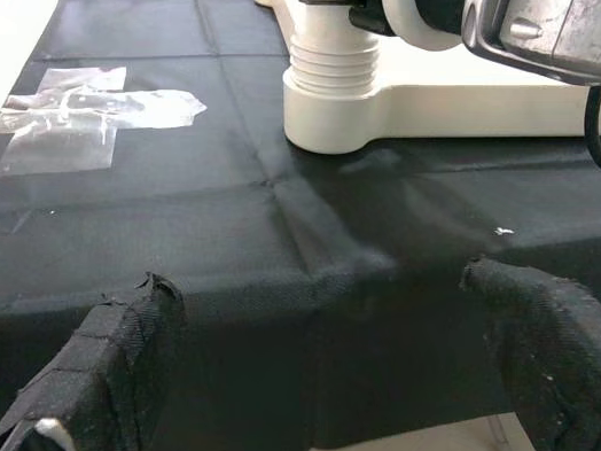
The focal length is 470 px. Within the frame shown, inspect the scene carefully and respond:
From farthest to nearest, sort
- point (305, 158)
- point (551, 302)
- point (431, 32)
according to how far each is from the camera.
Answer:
point (305, 158)
point (431, 32)
point (551, 302)

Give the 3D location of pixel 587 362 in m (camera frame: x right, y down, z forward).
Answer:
(0.042, 0.020, 0.066)

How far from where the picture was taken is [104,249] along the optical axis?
0.670ft

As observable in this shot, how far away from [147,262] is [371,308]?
0.10 meters

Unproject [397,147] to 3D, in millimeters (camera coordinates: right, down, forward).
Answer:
(61, -49, 296)

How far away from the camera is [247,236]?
21.7 centimetres

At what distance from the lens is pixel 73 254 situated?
201 millimetres

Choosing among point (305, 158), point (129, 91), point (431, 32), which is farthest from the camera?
point (129, 91)

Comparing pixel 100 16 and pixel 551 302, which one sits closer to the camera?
pixel 551 302

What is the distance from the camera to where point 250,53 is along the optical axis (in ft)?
1.35

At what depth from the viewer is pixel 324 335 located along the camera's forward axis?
214 mm

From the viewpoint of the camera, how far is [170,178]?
25.2 cm

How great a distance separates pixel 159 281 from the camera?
3.86 inches

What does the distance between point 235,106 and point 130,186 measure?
114 millimetres

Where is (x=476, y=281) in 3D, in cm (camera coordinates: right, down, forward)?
(3.8, 1.2, 10.0)

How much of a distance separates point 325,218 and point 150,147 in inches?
4.66

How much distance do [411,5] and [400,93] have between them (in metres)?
0.09

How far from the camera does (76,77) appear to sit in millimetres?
350

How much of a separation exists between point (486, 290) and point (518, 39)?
0.10 m

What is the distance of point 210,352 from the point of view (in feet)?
0.67

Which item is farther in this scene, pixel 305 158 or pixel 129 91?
pixel 129 91

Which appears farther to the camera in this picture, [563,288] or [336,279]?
[336,279]

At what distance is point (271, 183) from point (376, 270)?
8.0 cm
